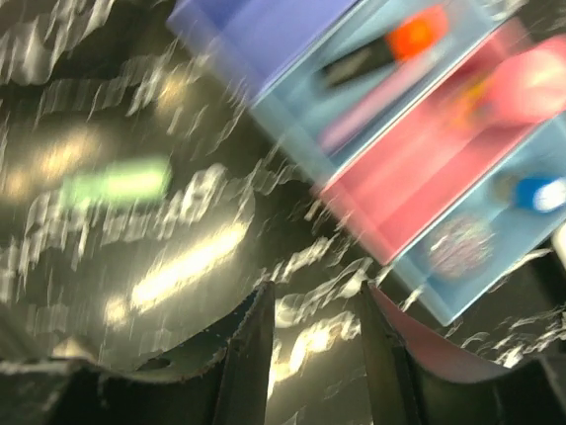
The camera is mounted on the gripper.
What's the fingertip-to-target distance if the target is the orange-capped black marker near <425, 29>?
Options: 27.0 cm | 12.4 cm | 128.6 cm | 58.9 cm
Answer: 27.0 cm
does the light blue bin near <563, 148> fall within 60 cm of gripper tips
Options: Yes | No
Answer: Yes
